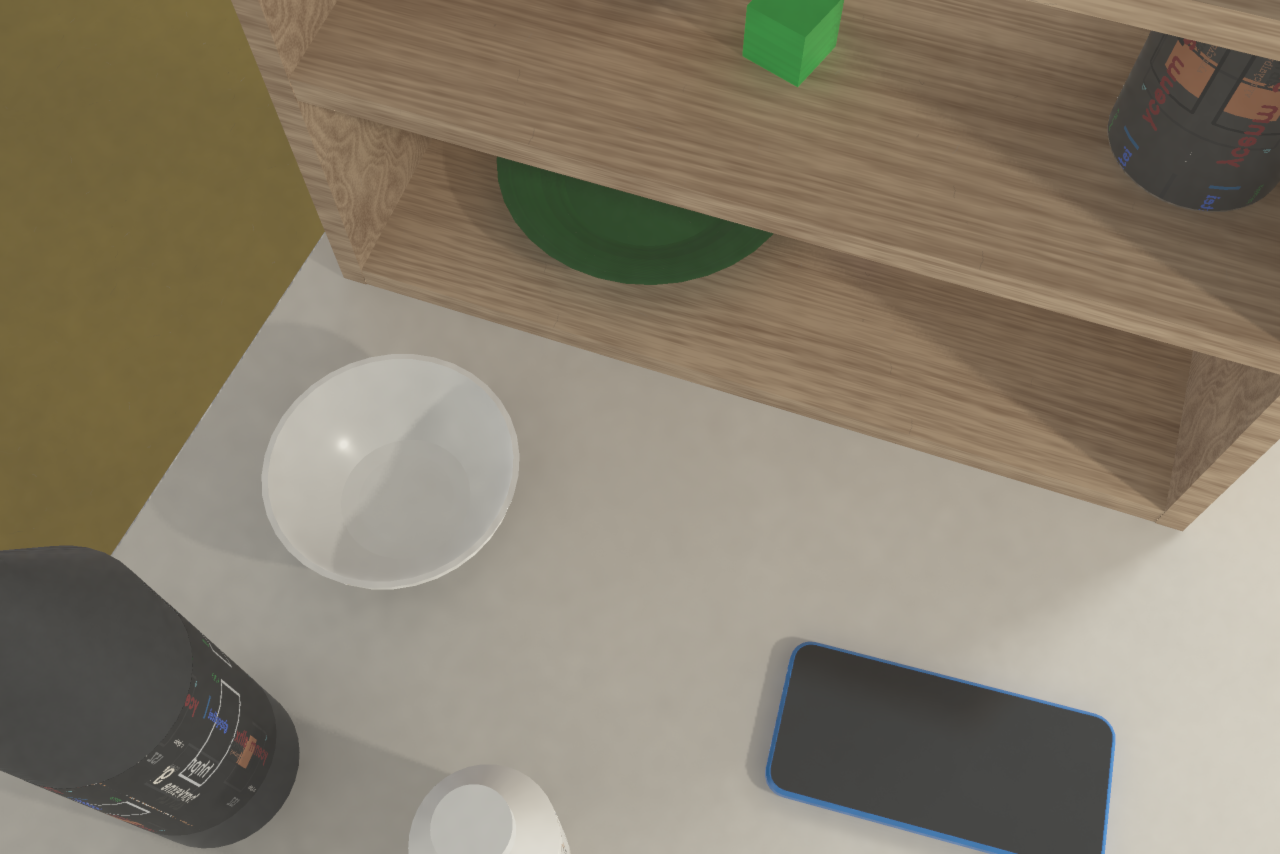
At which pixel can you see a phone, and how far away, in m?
(940, 755), 0.564 m

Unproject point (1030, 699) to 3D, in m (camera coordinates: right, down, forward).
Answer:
(0.184, 0.129, 0.575)

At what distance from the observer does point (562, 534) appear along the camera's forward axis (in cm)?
62.3

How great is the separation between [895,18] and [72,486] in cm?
113.9

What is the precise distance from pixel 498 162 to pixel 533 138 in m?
0.163

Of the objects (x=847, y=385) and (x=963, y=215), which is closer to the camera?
(x=963, y=215)

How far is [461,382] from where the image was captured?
0.619m

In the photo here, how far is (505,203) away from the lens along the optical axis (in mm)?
673

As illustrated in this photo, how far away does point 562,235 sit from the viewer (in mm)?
673

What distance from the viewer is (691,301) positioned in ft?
2.194

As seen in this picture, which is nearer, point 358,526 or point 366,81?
point 366,81

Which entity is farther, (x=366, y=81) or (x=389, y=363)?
(x=389, y=363)

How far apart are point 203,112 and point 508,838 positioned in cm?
140.4

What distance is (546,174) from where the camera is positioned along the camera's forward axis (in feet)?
2.288

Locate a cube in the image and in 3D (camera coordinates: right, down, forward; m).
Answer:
(791, 35), at (0.064, -0.166, 0.517)

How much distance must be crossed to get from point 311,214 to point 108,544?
0.475 meters

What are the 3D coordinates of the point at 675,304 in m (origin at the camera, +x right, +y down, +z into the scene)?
(0.019, -0.067, 0.668)

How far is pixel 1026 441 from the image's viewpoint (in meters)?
0.629

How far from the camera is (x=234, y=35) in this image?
167.3 centimetres
